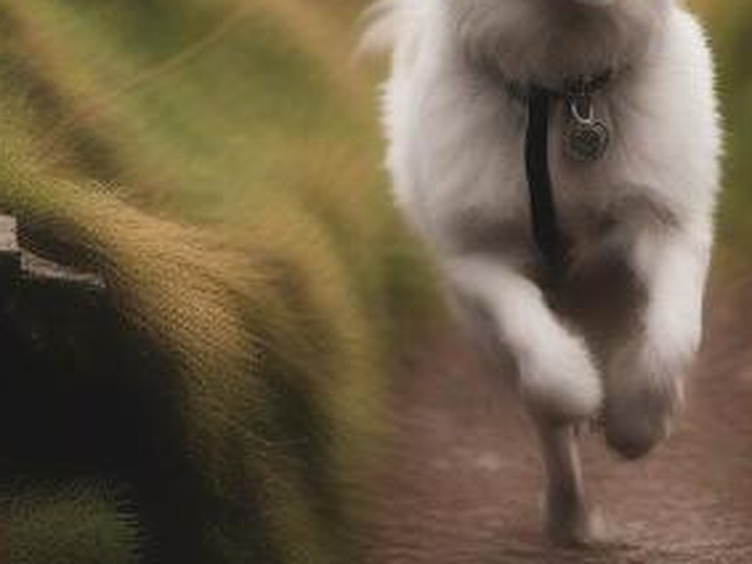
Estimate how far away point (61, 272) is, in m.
4.039
